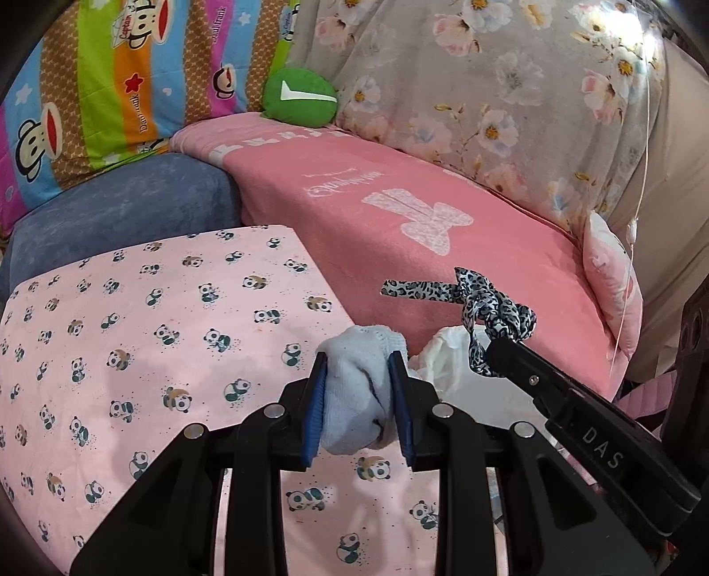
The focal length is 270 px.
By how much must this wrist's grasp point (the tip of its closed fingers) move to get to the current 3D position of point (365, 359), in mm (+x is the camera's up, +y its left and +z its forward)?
(7, -2, -22)

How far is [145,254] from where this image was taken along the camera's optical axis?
1.133 feet

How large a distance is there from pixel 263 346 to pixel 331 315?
0.103 m

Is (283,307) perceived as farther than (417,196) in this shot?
No

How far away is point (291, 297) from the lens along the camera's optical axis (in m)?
0.369

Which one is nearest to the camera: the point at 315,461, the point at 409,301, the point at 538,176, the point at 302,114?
the point at 315,461

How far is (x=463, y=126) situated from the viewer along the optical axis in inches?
32.16

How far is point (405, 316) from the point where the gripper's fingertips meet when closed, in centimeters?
38.8

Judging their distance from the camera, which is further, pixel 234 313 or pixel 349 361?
pixel 234 313

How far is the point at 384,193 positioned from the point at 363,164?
20.2 centimetres

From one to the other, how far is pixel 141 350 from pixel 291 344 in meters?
0.193

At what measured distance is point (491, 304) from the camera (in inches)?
5.86

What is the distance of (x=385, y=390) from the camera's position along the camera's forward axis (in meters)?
0.103

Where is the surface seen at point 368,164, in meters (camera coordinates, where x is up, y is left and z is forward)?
(0.379, -0.024, 0.757)

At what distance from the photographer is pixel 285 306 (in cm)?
35.4

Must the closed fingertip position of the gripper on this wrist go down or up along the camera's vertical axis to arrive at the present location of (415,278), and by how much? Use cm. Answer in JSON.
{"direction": "up", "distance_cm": 5.6}

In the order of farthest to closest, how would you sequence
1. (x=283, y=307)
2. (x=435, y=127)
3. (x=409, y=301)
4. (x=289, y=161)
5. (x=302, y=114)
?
(x=302, y=114) > (x=435, y=127) > (x=289, y=161) > (x=409, y=301) > (x=283, y=307)

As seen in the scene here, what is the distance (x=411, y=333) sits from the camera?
51.8 centimetres

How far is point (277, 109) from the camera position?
3.106 ft

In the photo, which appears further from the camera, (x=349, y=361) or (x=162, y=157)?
(x=162, y=157)

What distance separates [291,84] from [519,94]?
907 millimetres

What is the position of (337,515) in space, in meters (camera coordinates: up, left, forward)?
(-0.206, 0.021, 0.186)

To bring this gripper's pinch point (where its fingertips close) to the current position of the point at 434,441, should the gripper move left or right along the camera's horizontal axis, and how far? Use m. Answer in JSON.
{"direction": "right", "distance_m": 0.021}

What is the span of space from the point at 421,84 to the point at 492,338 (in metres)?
1.046

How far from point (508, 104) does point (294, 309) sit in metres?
0.946

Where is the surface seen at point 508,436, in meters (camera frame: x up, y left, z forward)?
(-0.042, -0.043, 0.062)

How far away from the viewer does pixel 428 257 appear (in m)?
0.465
